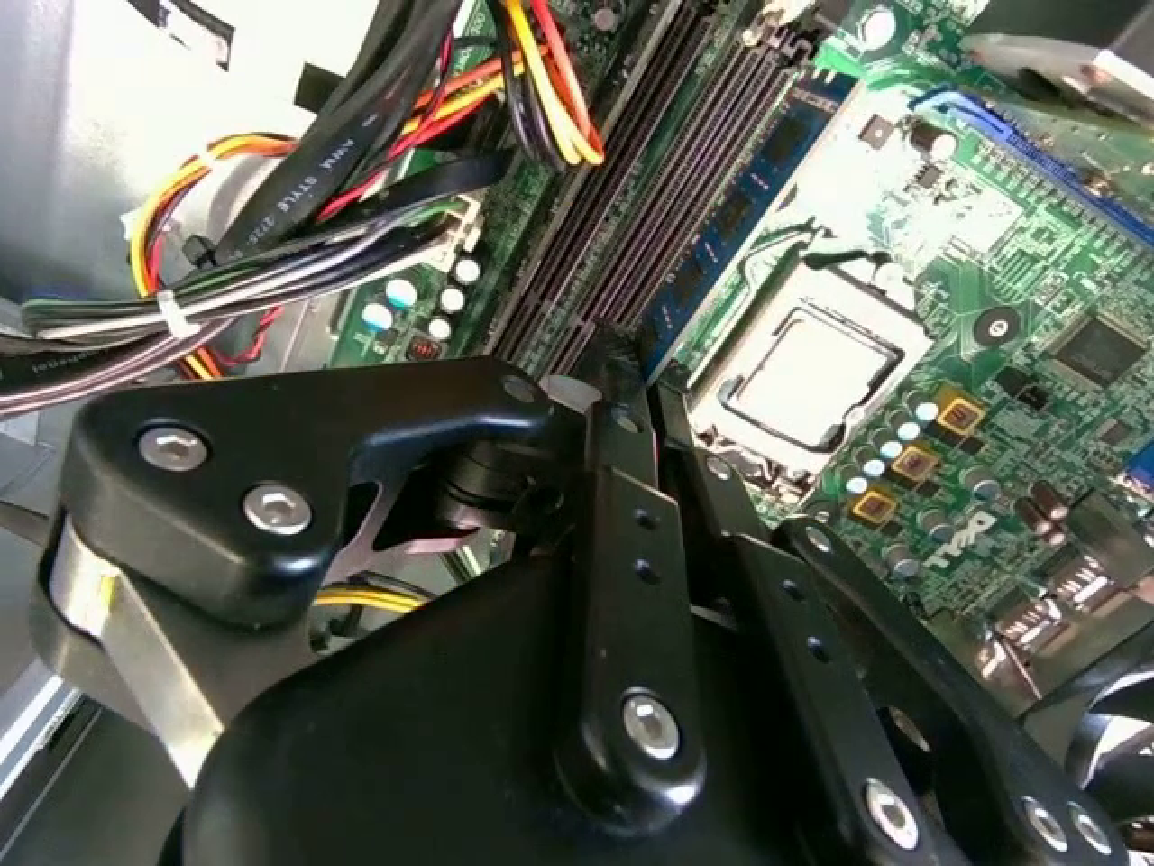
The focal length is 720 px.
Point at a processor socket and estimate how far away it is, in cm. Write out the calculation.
Position in the image: (823, 343)
Edge pixels: (746, 450), (870, 286)
Size in pixels = √((870 - 746)² + (450 - 286)²) = 206 px
Physical size ≈ 5.5 cm
Depth = focal length · physical size / size in pixels = 720 · 5.5 / 206 = 19.2 cm
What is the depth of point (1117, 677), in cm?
18.5
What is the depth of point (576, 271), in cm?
17.9
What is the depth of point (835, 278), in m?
0.179
